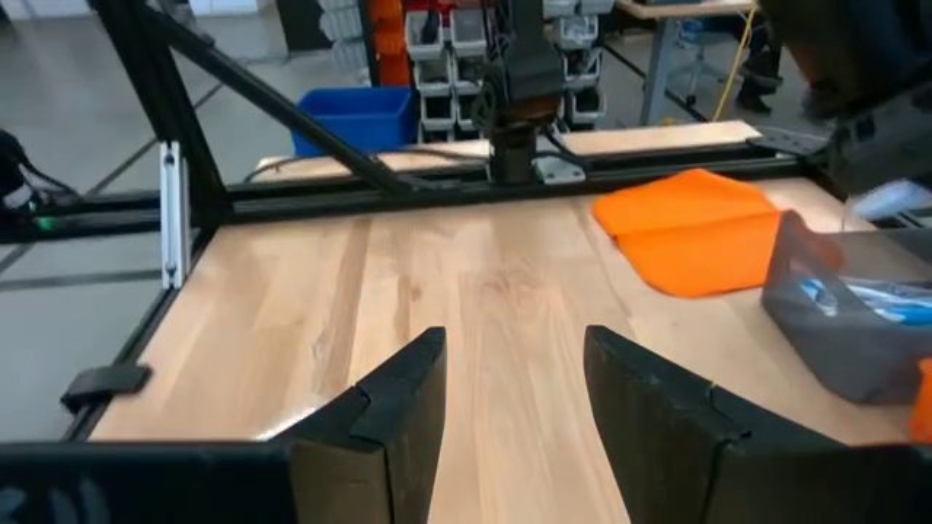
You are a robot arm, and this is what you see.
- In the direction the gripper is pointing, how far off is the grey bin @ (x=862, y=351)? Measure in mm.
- 176 mm
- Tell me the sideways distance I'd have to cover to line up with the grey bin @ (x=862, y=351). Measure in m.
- right 0.252 m
